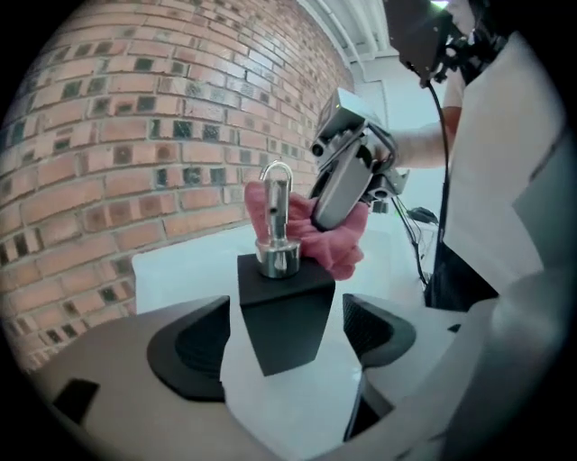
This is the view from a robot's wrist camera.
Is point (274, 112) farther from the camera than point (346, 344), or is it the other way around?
point (274, 112)
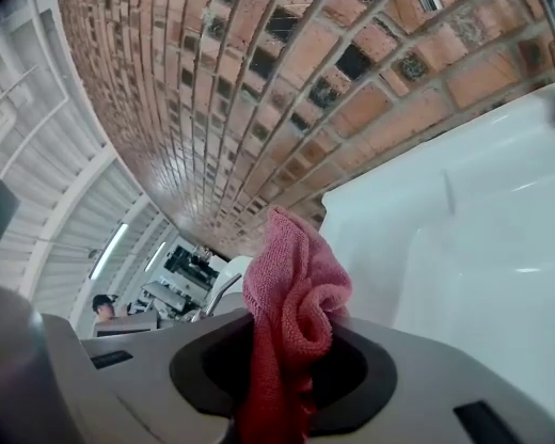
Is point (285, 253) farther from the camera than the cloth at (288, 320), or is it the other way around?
point (285, 253)
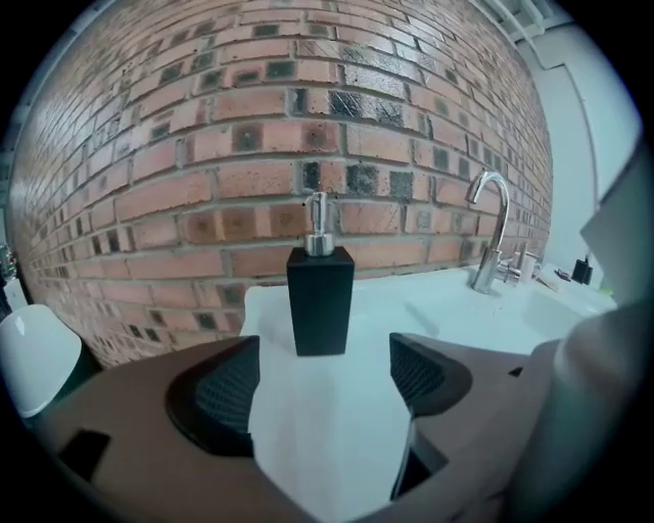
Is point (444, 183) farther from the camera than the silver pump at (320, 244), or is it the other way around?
point (444, 183)
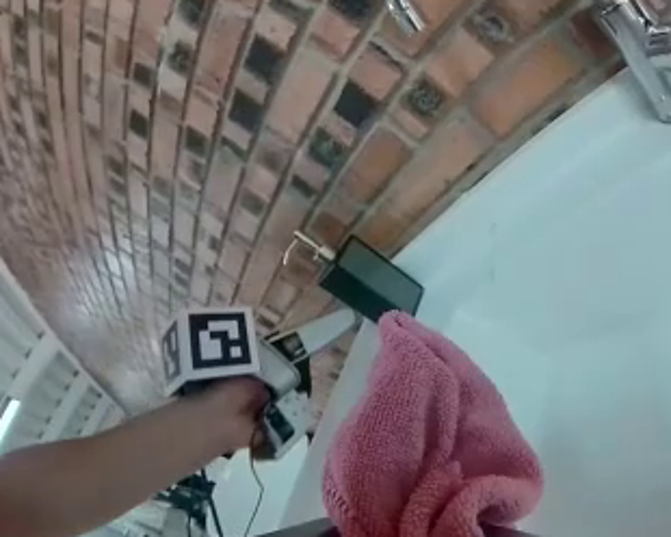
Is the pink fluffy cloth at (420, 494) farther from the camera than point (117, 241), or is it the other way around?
point (117, 241)
